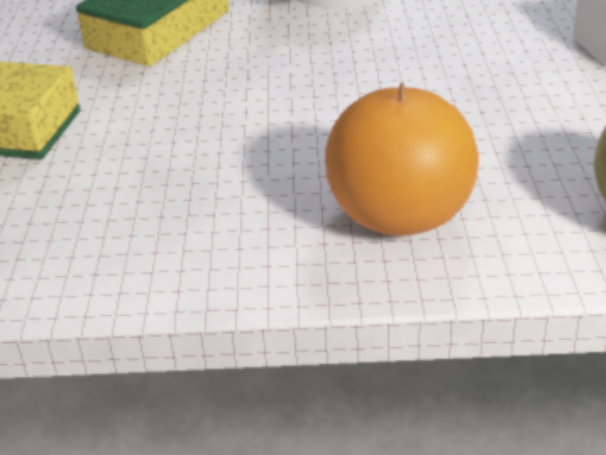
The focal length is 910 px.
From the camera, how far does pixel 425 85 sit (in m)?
0.606

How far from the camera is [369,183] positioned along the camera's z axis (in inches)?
17.59

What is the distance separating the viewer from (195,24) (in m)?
0.671

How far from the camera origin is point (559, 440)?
1.380 meters

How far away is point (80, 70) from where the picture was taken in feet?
2.119

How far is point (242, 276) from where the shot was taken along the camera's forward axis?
470 mm

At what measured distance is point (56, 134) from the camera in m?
0.572

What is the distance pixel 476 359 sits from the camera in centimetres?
150.4
